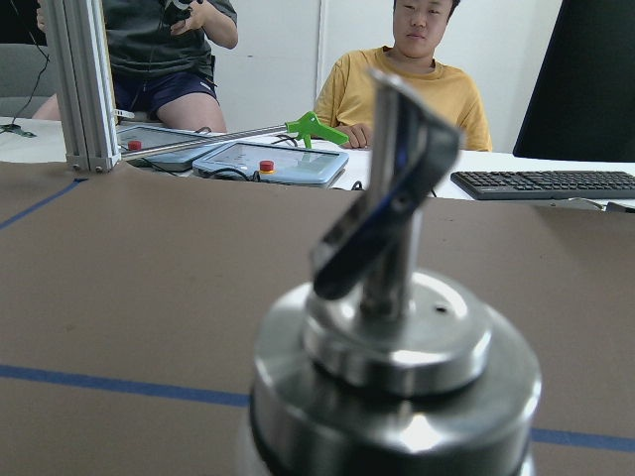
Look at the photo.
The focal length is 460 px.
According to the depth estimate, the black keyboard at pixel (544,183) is ninety-seven centimetres from the camera.
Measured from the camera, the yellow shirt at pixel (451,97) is one hundred forty-four centimetres away.
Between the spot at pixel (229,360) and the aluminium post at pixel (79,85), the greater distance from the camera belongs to the aluminium post at pixel (79,85).
